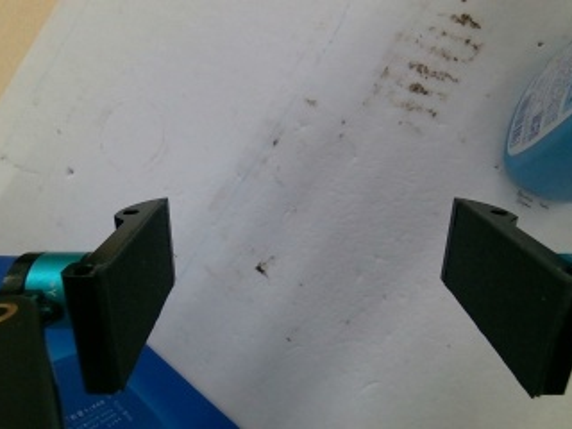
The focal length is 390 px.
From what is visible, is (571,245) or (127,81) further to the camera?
(127,81)

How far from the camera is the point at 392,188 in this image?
21.7cm

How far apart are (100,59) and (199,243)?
0.504ft

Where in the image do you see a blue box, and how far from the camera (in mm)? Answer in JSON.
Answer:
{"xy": [156, 394], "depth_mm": 201}

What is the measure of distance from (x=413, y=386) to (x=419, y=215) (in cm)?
9.0

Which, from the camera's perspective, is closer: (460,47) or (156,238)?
(156,238)

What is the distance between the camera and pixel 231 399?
0.224 metres

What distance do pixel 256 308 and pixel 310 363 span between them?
43 millimetres

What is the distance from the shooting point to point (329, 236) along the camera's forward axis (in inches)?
8.71

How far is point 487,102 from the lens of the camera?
21.0 centimetres

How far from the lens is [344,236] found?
8.64 inches

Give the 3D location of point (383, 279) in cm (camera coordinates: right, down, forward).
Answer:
(5.3, 3.5, 21.2)

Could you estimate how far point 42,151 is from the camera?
0.275 m

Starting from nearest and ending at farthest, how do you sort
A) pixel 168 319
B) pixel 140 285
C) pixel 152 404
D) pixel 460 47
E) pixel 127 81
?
pixel 140 285, pixel 152 404, pixel 460 47, pixel 168 319, pixel 127 81

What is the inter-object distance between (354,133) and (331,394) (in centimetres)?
14.6

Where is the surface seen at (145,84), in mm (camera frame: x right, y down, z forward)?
(-95, -88, 260)

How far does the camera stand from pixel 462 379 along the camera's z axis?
19.9 cm

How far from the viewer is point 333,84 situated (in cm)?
23.1
